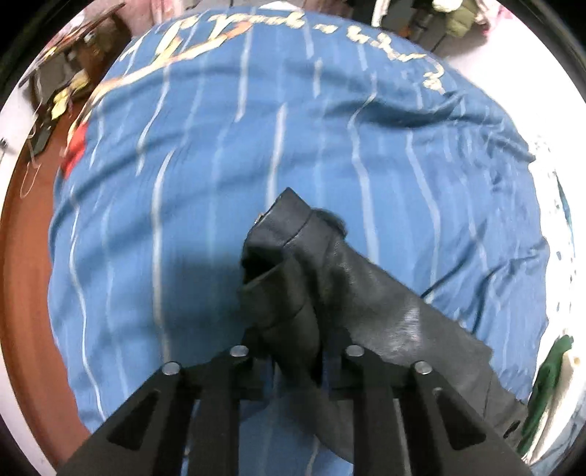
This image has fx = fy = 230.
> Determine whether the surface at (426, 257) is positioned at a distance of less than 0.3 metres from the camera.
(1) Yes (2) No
(1) Yes
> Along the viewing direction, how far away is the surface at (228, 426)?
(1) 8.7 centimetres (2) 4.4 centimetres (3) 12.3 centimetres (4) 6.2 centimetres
(2) 4.4 centimetres
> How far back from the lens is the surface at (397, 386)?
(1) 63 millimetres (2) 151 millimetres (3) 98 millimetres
(1) 63 millimetres
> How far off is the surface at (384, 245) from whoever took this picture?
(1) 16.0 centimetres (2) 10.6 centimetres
(1) 16.0 centimetres
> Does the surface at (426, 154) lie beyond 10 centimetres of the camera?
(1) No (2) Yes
(2) Yes
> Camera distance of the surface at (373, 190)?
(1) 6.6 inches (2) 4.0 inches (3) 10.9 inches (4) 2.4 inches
(1) 6.6 inches
